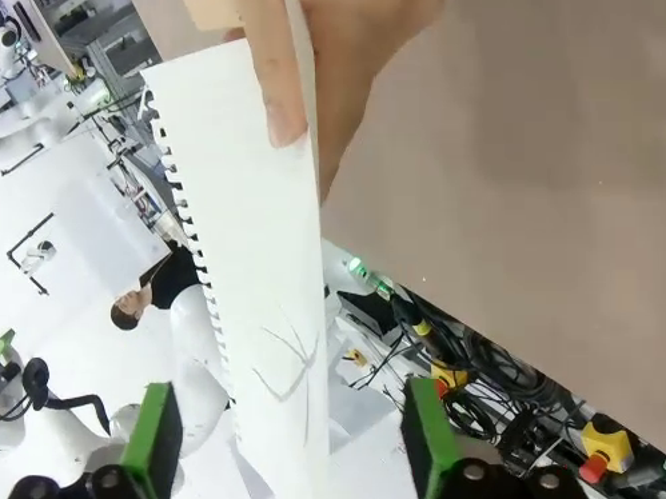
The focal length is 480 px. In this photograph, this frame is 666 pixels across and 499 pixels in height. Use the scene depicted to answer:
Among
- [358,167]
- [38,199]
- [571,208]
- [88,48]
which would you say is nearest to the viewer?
[571,208]

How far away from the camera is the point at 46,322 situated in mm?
2525

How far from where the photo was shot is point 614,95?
0.212m

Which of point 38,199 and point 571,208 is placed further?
point 38,199

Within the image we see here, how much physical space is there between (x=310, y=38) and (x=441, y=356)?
35.12 inches

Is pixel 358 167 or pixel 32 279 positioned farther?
pixel 32 279

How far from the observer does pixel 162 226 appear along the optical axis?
8.314 feet

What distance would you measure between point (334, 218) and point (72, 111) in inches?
80.21

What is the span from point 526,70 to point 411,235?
26.0cm

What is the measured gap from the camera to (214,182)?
0.194m

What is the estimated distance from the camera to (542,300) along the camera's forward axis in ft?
1.247

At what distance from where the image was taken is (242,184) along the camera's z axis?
18.8 centimetres

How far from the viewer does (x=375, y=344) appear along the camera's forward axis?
3.886ft

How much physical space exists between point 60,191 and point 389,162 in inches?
104.03

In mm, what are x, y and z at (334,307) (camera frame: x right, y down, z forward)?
(3, 147, 1227)

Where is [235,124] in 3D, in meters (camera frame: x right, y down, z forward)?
(-0.037, -0.048, 0.180)

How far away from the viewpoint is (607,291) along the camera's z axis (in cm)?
30.8

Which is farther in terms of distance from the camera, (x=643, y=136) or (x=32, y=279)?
(x=32, y=279)

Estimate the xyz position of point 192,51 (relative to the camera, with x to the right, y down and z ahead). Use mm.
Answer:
(-187, -269, 599)

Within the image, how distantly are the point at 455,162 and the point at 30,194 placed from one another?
9.244 ft

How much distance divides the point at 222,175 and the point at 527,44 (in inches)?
7.02

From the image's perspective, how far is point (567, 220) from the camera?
30.0cm

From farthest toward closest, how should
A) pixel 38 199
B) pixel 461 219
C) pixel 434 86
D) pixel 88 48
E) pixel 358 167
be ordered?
pixel 38 199, pixel 88 48, pixel 358 167, pixel 461 219, pixel 434 86
